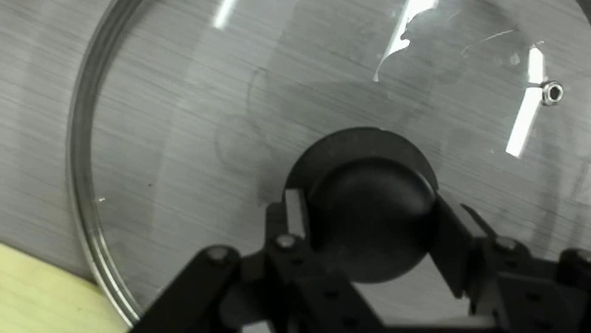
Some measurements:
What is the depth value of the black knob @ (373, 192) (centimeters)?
15.2 centimeters.
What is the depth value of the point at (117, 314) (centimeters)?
23.2 centimeters.
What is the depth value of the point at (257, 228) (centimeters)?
22.7 centimeters.
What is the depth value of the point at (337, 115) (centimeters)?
21.9 centimeters.
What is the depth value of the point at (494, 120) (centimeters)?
21.6 centimeters.
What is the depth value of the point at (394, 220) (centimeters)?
15.2 centimeters.
